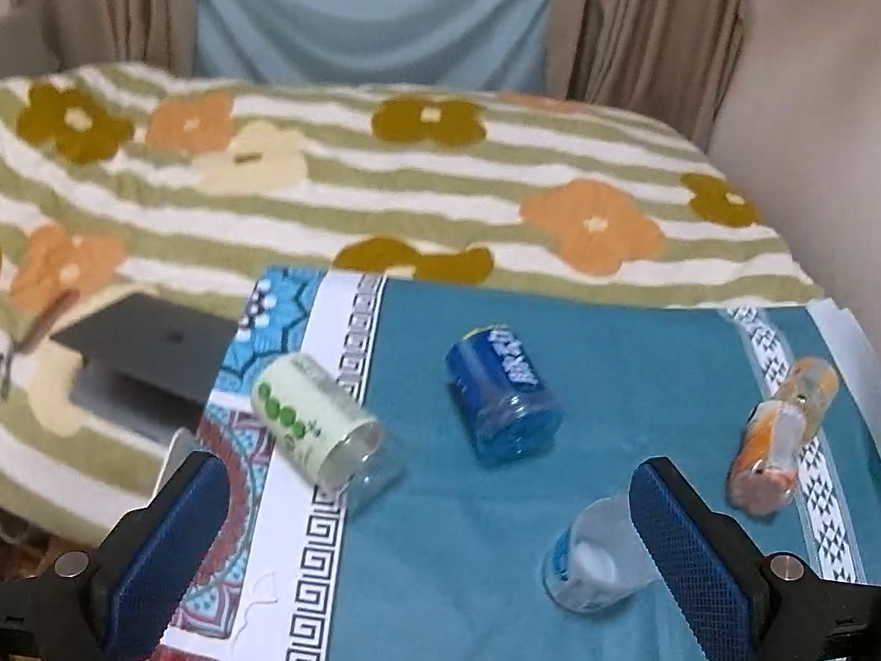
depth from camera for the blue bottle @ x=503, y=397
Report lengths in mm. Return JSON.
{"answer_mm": 352}
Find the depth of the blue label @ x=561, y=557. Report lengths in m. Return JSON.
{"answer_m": 0.289}
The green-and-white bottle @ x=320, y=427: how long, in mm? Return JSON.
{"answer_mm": 123}
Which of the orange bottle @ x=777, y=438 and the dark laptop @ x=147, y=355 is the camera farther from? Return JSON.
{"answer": "dark laptop"}
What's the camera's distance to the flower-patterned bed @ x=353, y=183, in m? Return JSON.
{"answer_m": 0.953}
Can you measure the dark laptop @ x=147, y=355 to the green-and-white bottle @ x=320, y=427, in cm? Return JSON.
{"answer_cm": 36.5}
